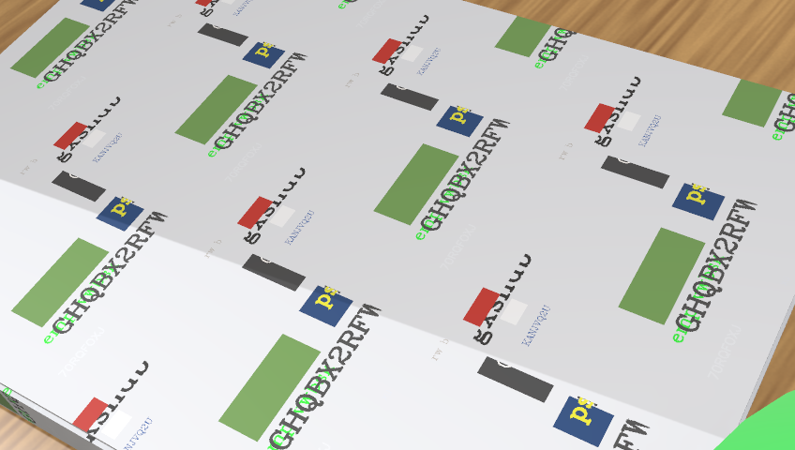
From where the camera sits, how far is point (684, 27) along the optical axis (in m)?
0.254

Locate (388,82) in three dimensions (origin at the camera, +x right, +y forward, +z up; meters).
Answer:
(-0.002, 0.236, 0.033)

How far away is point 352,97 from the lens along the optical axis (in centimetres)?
23.4

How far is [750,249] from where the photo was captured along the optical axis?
0.195 meters

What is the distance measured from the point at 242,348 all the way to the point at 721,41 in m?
0.140

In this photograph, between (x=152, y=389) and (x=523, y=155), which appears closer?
(x=152, y=389)

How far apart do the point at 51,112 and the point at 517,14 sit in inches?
4.71

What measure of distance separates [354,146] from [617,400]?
0.269 feet

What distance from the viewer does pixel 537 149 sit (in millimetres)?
217

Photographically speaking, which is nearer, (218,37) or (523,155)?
(523,155)

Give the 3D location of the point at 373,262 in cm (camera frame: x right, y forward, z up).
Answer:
(-0.5, 20.4, -0.7)

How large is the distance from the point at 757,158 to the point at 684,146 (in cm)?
1.4

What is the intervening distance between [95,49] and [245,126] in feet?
0.173

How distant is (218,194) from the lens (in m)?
0.221

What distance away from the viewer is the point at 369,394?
0.186 meters

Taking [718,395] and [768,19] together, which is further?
[768,19]

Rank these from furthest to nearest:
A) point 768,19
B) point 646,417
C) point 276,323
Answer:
point 768,19 → point 276,323 → point 646,417

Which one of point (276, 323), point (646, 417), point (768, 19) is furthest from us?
point (768, 19)

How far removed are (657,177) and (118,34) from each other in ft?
0.459

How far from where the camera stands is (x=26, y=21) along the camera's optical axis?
0.952 ft

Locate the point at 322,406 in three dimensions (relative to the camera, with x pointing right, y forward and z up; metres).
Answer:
(-0.014, 0.185, -0.033)

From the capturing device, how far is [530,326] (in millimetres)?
190

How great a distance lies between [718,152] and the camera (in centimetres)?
21.0
